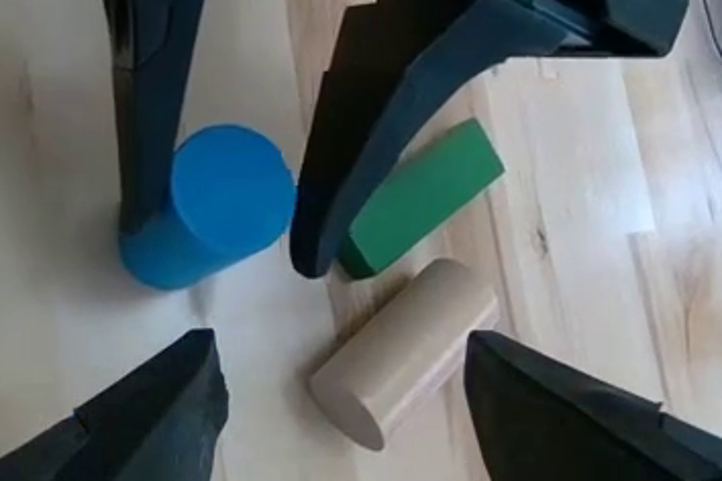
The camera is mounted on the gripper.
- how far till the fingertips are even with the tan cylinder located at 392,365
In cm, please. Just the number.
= 7.5
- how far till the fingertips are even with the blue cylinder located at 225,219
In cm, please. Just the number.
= 4.1
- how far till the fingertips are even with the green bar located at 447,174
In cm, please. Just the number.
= 13.2
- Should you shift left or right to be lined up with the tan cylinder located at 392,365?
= right
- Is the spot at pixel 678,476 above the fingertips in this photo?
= No
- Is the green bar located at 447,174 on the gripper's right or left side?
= right
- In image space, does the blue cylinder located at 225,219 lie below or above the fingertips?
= Above
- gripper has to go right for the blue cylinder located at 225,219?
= No
